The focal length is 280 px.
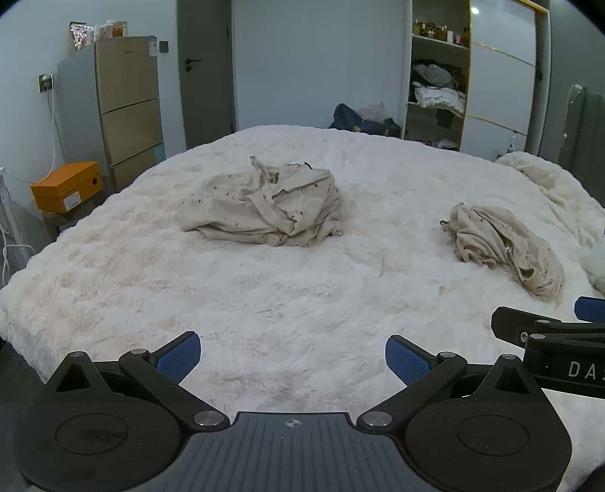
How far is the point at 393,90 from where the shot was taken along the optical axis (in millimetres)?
1846

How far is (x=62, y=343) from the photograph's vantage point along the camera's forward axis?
0.990ft

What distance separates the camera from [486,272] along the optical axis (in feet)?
1.531

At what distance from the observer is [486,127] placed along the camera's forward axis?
1.518 meters

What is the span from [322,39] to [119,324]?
2.533 m

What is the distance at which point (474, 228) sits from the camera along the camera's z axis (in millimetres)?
476

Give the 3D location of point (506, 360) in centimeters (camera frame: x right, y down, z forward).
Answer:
(7.7, 3.2, 7.8)

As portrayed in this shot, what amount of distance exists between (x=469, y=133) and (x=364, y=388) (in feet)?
6.933

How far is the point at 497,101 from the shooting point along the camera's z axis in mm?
1372

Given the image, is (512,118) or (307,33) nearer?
(512,118)

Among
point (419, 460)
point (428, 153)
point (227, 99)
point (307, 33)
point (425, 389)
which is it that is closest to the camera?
point (419, 460)

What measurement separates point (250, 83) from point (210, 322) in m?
2.623

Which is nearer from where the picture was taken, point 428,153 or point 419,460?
point 419,460

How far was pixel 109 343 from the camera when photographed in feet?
1.033

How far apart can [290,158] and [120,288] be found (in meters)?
0.708

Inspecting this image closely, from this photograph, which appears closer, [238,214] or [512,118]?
[238,214]

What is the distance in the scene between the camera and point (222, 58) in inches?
77.83

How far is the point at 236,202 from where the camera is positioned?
1.744ft

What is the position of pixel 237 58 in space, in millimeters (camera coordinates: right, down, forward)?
(-533, -2027, 2102)

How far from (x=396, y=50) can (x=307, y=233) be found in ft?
7.182

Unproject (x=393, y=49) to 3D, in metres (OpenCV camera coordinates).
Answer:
(0.792, -1.775, 1.655)

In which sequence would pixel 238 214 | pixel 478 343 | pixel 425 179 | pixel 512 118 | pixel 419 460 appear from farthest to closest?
1. pixel 512 118
2. pixel 425 179
3. pixel 238 214
4. pixel 478 343
5. pixel 419 460

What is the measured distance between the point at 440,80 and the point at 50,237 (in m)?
2.579
